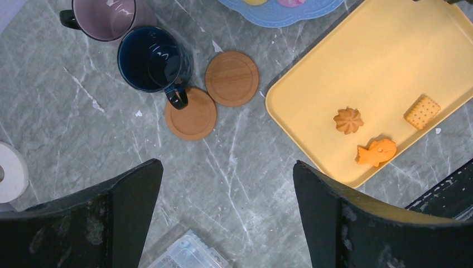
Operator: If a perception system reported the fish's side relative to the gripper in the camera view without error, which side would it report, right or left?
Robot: right
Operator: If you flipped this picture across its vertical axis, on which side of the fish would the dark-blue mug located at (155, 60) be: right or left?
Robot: right
